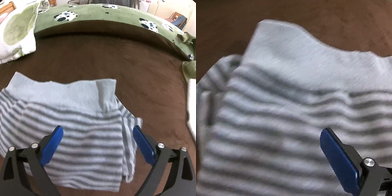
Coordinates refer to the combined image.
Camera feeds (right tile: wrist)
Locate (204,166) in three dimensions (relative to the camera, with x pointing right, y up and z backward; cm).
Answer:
(-10.0, -8.5, -15.1)

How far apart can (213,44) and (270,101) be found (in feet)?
0.475

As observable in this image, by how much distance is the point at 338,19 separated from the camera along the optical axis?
0.288m

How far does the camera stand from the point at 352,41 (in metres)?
0.283

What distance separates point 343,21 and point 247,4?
20.0 cm

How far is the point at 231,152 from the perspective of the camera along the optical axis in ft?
0.531

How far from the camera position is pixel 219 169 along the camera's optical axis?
0.154 meters

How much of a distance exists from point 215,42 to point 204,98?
10.4 centimetres

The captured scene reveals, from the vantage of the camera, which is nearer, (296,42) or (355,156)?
(355,156)

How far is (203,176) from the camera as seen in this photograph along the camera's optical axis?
0.148 meters

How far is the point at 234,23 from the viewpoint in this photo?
0.241m

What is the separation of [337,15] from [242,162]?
31.7 cm

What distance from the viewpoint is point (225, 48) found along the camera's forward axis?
22.9 cm

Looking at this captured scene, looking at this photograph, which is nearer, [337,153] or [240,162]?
[337,153]

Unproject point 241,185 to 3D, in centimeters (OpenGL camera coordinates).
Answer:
(-5.4, -10.3, -15.4)

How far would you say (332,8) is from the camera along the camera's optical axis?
0.292 m

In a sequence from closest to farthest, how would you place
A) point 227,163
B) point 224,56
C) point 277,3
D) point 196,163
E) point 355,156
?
1. point 355,156
2. point 227,163
3. point 196,163
4. point 224,56
5. point 277,3

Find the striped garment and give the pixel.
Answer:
(305, 133)
